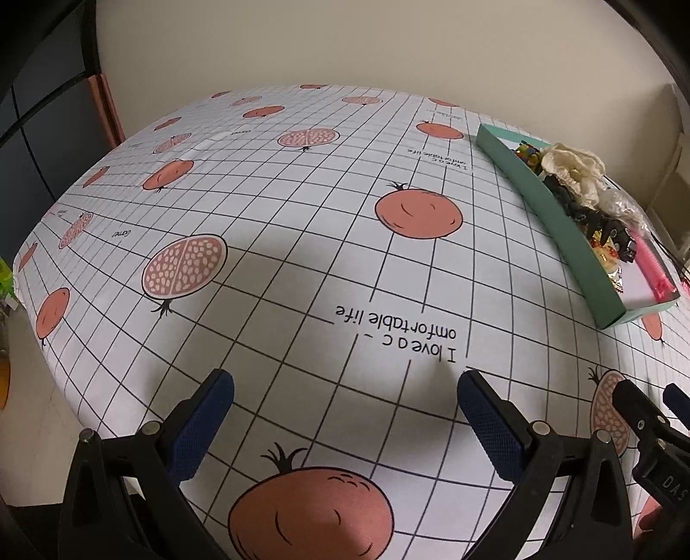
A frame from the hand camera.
Roughly how far is point <502, 492> from point <300, 510> in the actual scene? Tell me briefly.
=> Point <502, 492> and point <300, 510> sit about 8.9 cm from each other.
Roughly how far is point <240, 169> from point <524, 106> in the actual scene? Tell me briefly.
=> Point <240, 169> and point <524, 106> sit about 54.8 cm from each other.
Roughly how far is point <208, 329> from point <296, 101> in the actual scene? Tell me briefly.
=> Point <208, 329> and point <296, 101> sit about 41.7 cm from each other.
What's the depth of point <208, 329> in this frame? Tell me briefly.
=> The range from the camera to point <208, 329> is 12.3 cm.
From the camera, how far is point <240, 169>? Tell me briefly.
=> By my estimate, point <240, 169> is 21.4 cm from the camera.
Depth estimate for point <300, 510>, please. Tell me briefly.
=> The camera is separated from point <300, 510> by 7.8 cm.
